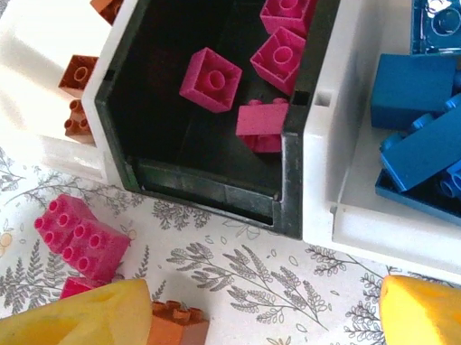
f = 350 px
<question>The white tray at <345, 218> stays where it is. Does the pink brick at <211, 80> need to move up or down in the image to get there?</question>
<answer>Down</answer>
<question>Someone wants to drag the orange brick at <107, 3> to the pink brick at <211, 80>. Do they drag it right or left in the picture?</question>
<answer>Right</answer>
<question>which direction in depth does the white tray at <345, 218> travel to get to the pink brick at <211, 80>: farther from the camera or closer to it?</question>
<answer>Farther</answer>
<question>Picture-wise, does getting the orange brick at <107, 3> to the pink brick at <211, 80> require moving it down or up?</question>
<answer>Down</answer>
